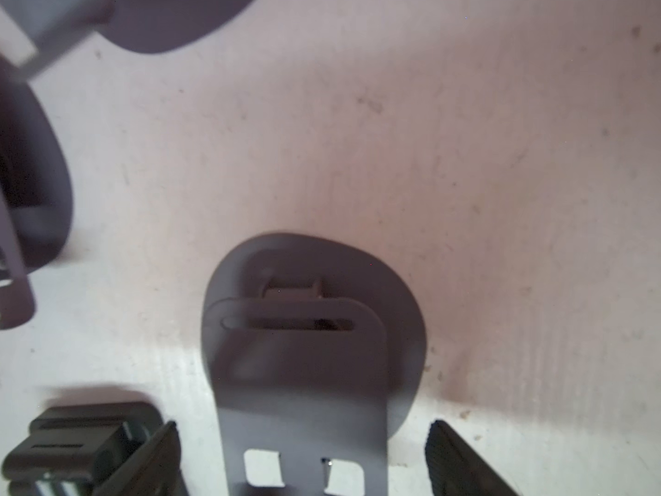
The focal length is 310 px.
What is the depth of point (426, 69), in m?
0.088
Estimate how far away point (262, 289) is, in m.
0.100
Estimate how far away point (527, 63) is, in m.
0.083
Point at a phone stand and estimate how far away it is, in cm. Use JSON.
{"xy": [296, 370], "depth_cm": 10.0}
